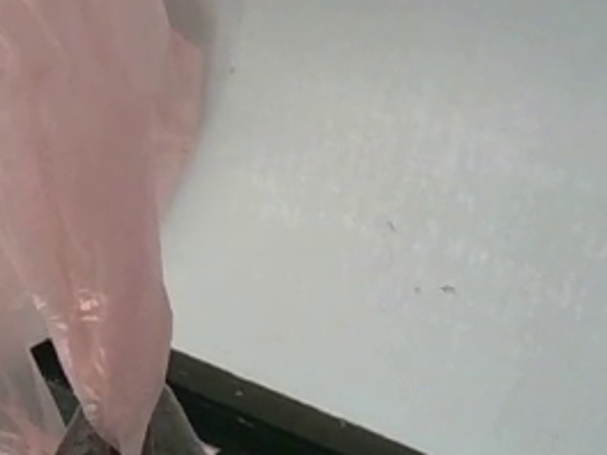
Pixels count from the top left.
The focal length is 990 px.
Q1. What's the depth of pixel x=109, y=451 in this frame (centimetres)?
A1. 10.7 cm.

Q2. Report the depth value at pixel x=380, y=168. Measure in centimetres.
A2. 29.5 cm.

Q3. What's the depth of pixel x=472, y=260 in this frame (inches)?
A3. 11.6 in.

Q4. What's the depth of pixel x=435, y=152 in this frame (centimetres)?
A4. 28.8 cm.

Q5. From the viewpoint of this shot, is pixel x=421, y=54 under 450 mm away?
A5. Yes.

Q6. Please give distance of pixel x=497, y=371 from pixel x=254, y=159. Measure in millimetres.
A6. 96 mm.

